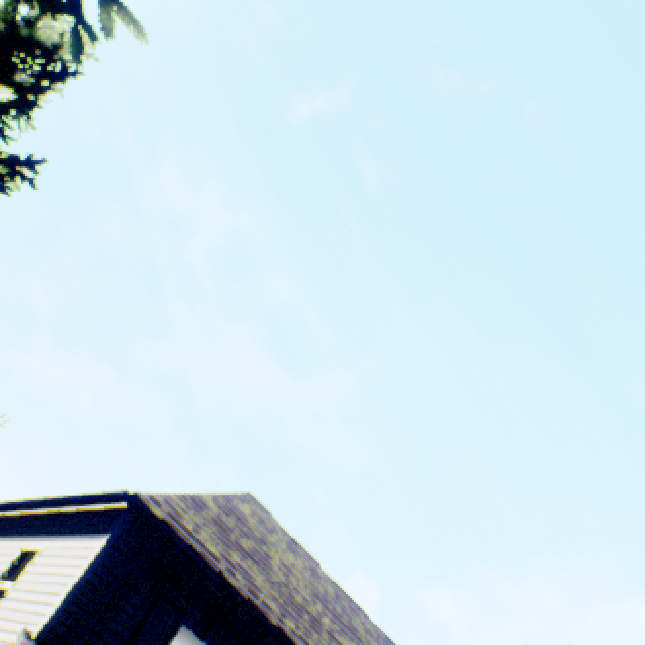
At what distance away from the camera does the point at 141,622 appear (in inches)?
444

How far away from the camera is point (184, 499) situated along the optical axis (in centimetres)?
1363

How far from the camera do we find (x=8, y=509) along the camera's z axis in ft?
47.4

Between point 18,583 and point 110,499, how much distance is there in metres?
2.42

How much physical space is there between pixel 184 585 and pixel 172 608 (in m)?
0.44

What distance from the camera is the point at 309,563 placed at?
2007 cm

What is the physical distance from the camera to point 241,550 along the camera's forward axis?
14582 mm

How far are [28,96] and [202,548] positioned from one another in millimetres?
8508

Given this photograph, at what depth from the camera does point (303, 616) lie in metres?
15.1

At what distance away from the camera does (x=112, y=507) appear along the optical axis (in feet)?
38.5

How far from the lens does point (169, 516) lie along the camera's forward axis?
12033 mm

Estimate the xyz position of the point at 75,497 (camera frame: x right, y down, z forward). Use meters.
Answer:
(-4.60, 3.28, 12.37)

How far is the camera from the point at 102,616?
10.9 m

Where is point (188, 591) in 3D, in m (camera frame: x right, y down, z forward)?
(-2.42, 4.97, 12.05)

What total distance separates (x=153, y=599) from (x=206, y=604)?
115cm

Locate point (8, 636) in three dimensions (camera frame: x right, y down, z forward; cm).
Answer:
(-495, 499, 1064)
